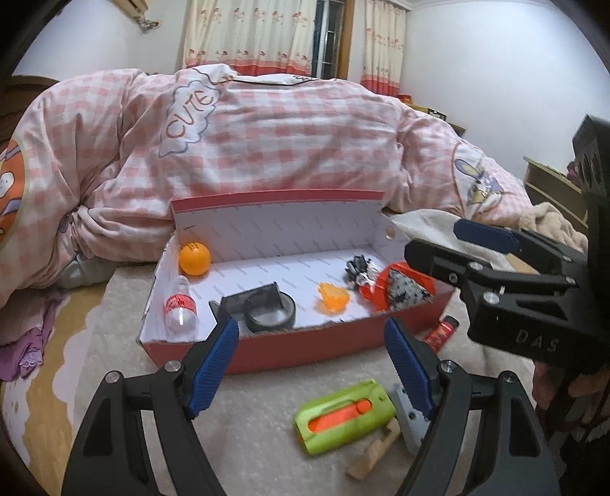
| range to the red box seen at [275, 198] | 0.27 meters |
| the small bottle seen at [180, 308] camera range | 0.18 meters |
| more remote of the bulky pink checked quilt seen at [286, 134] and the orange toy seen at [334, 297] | The bulky pink checked quilt |
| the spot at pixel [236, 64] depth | 1.67 meters |
